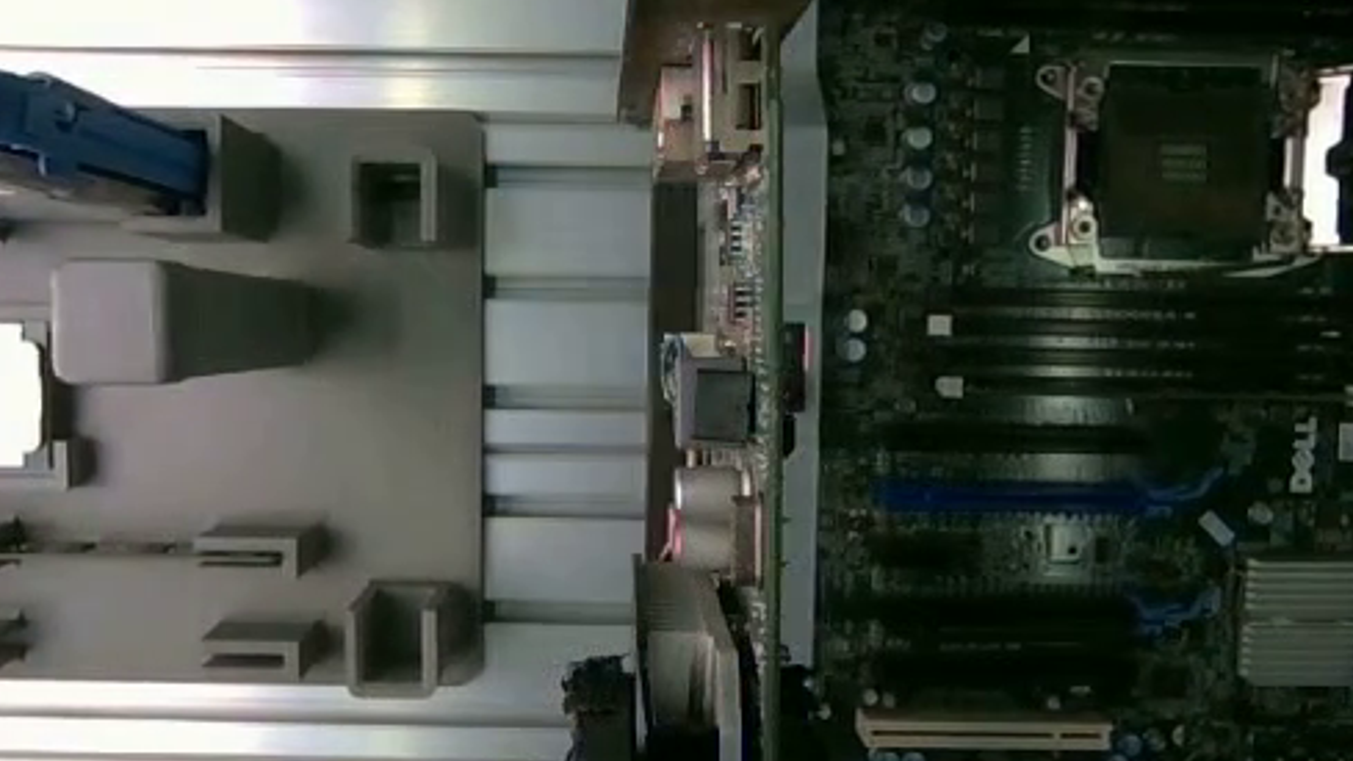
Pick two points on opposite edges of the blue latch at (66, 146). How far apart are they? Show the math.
Physical span ~ 2.4 cm
Endpoints: (55, 178), (87, 92)
Span in the image = sqrt((87 - 55)**2 + (178 - 92)**2) = 92 px
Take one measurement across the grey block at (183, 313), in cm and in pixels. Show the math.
Physical span ~ 2.7 cm
Endpoints: (183, 267), (183, 380)
Span in the image = 380 - 267 = 113 px
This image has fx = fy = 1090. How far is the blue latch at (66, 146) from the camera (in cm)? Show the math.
Distance = focal length * physical span / span in the image = 1090 * 2.4 / 92 = 28.4 cm
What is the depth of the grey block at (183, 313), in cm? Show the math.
Distance = focal length * physical span / span in the image = 1090 * 2.7 / 113 = 26.0 cm
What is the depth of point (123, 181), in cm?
30.7
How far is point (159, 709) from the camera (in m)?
0.407
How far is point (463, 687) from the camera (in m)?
0.405
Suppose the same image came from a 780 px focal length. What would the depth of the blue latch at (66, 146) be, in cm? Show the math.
Distance = focal length * physical span / span in the image = 780 * 2.4 / 92 = 20.3 cm
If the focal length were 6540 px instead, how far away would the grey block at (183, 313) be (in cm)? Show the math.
Distance = focal length * physical span / span in the image = 6540 * 2.7 / 113 = 156.3 cm
